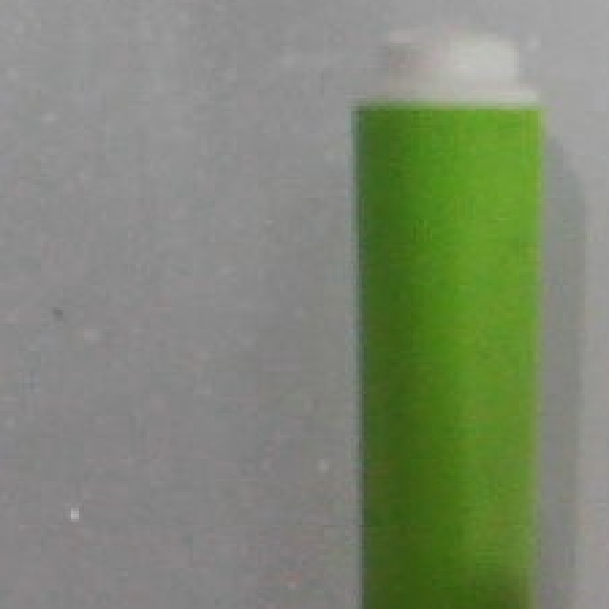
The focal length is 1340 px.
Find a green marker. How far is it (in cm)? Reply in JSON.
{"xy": [447, 145], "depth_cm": 9.6}
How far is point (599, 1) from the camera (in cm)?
11.6
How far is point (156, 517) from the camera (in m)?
0.127
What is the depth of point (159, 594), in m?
0.129
